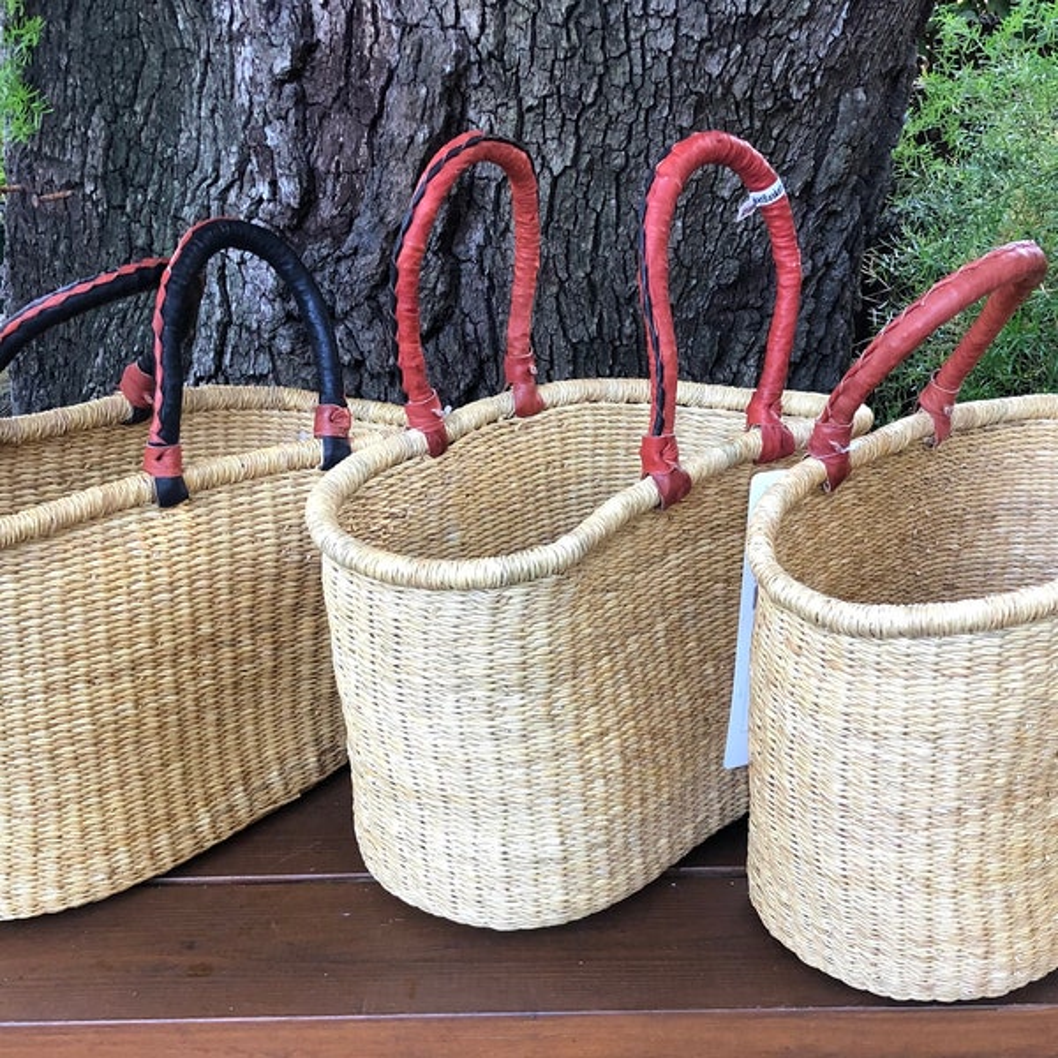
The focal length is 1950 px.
Depth to the woven basket at (547, 600), please. No need to be exact.
=> Approximately 1013 mm
Camera distance of the basket rim at (538, 554)? No need to be exact.
=> Approximately 995 mm
Along the viewing direction, how far away is the basket handle at (662, 305)? No need to be exact.
=> Approximately 1056 mm
Camera-to-white paper tag at (745, 640) range? No need to be exact.
=> Approximately 1122 mm
I'm trying to tell which is farther from the camera, the point at (471, 80) or the point at (445, 767).
=> The point at (471, 80)
